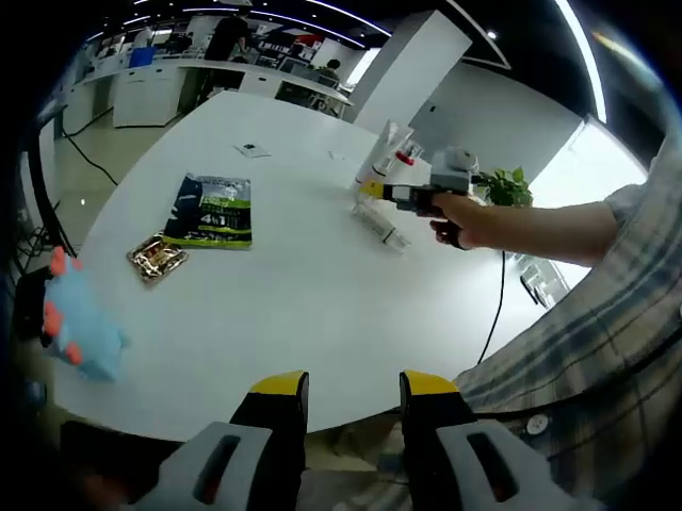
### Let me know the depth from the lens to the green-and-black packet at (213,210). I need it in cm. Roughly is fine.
26 cm.

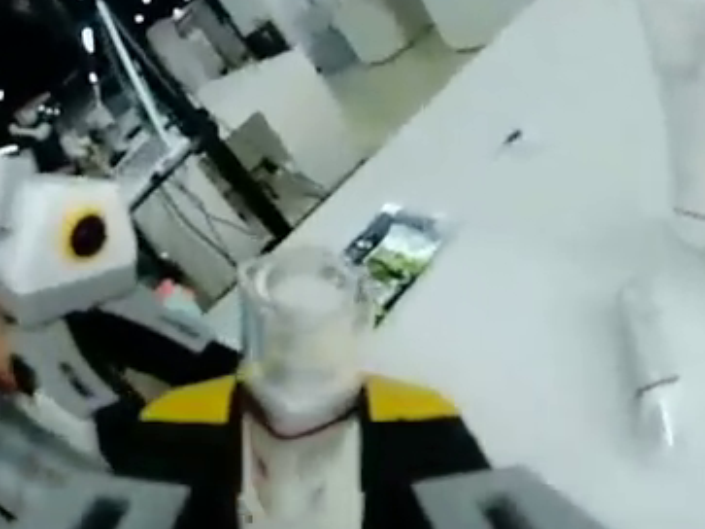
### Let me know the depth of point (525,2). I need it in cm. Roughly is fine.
201 cm.

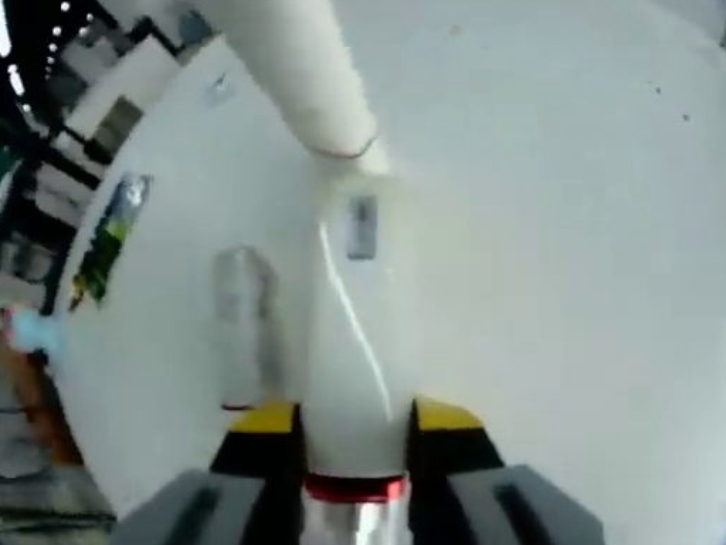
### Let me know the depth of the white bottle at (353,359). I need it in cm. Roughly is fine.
10 cm.

